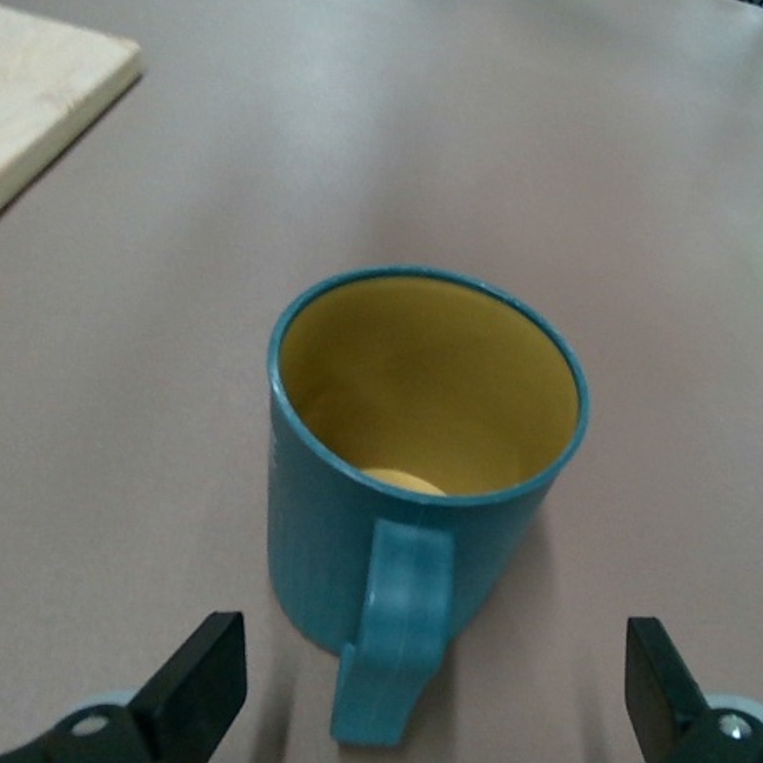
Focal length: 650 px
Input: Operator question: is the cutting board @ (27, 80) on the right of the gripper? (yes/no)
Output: No
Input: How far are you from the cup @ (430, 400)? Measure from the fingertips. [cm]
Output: I'd put it at 7.8 centimetres.
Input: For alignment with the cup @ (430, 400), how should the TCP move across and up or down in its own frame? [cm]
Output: It's 0.6 centimetres left and 5.2 centimetres up.
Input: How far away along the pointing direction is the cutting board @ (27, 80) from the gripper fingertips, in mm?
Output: 202 millimetres along the approach axis.
